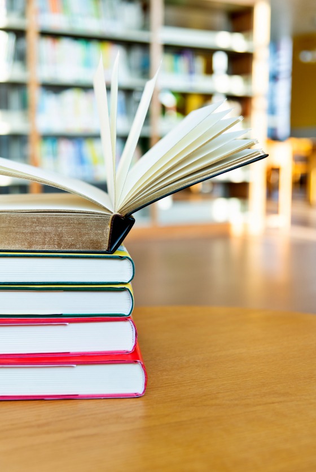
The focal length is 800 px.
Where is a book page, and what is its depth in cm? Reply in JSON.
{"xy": [104, 126], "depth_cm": 73.0}
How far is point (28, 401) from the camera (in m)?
0.675
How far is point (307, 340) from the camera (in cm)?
82.9
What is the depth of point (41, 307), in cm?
68.0
